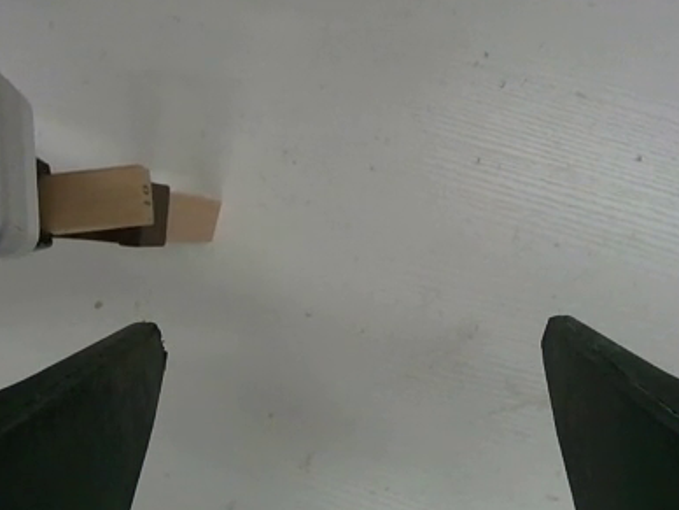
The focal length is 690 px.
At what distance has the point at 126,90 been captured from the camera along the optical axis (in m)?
0.42

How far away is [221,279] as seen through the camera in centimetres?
41.1

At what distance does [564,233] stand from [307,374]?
0.543ft

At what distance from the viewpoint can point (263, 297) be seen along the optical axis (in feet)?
1.33

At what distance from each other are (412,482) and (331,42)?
0.26 meters

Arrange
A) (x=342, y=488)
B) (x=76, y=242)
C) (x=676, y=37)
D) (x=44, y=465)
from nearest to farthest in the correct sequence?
(x=44, y=465) → (x=676, y=37) → (x=342, y=488) → (x=76, y=242)

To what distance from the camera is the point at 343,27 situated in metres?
0.40

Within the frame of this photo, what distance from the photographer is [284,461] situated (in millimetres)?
406

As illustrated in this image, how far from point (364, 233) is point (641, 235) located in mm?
152

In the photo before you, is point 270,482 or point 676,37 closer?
point 676,37

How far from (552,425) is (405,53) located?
0.733 feet

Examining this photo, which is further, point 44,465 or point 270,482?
point 270,482

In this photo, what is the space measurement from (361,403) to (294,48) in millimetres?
208

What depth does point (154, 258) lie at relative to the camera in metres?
0.42

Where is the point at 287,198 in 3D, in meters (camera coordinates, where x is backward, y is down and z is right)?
(-0.403, -0.032, -0.029)

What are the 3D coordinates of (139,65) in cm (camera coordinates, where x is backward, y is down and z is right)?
(-41.7, -11.3, -11.9)

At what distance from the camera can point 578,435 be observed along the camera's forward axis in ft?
0.41

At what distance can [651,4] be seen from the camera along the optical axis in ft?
1.19

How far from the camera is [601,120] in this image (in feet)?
1.21

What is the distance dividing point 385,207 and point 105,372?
0.28 m

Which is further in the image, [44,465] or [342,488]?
[342,488]

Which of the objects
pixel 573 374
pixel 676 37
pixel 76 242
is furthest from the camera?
pixel 76 242

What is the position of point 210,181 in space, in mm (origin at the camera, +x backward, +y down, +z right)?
(-411, -43, -75)
